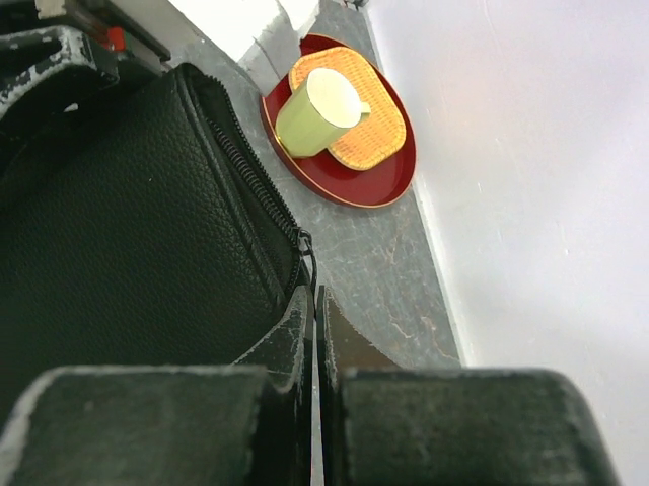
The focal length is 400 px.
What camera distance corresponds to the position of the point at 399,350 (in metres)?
0.58

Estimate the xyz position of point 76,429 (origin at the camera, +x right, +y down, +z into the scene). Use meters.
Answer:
(-0.020, 0.015, 0.031)

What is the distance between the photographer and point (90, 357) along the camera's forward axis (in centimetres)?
13.8

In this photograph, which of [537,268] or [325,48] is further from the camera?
[325,48]

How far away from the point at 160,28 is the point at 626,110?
55.8 cm

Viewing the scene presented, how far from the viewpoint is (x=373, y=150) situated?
0.64 meters

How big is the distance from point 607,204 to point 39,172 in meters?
0.60

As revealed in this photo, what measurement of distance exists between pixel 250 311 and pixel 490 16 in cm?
68.3

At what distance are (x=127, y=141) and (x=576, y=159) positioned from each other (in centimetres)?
58.2

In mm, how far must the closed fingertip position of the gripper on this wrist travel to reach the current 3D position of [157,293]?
56

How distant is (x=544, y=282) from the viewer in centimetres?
57.3

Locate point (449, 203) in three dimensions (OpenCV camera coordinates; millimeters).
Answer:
(221, -71, 689)

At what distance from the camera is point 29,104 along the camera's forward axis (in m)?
0.12

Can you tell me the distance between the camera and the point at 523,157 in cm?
58.8

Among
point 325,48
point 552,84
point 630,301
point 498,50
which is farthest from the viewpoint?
point 325,48

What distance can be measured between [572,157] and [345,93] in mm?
324

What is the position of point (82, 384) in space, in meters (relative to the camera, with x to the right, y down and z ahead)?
(-0.021, 0.012, 0.034)

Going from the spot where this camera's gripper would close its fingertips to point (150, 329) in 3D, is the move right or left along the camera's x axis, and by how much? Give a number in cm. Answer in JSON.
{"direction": "left", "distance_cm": 5.6}

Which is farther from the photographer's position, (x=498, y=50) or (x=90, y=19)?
(x=498, y=50)

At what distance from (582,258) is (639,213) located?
0.281 ft

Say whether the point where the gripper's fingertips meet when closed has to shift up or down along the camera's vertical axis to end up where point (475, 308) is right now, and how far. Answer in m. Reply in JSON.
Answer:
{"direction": "down", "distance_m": 0.087}

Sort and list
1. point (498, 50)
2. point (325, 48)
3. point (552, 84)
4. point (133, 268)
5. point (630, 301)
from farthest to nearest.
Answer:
point (325, 48) → point (498, 50) → point (552, 84) → point (630, 301) → point (133, 268)

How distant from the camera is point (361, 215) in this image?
0.62 metres

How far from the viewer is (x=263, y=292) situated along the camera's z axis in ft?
0.42

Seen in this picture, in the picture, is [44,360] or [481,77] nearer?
[44,360]

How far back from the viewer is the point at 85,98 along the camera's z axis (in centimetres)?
13.2

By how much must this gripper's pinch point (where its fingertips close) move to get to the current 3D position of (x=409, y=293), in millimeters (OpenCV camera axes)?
(139, 57, 479)
